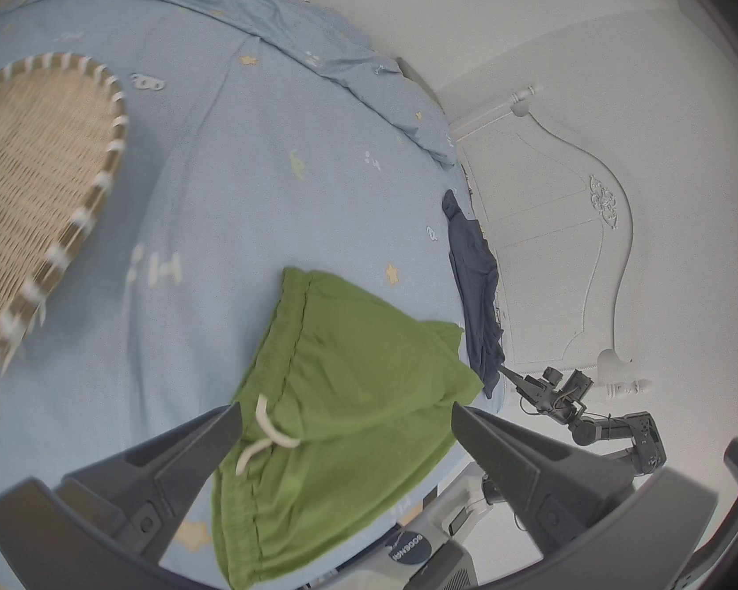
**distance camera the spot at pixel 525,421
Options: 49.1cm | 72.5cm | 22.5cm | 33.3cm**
72.5cm

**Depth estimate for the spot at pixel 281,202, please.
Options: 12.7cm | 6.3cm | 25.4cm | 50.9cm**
25.4cm

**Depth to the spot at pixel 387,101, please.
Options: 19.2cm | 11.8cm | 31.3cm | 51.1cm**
51.1cm

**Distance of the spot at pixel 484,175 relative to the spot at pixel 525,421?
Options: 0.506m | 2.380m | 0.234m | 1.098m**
1.098m

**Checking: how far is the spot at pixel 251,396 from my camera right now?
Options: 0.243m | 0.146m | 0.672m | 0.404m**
0.146m

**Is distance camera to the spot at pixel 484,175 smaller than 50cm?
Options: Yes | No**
No

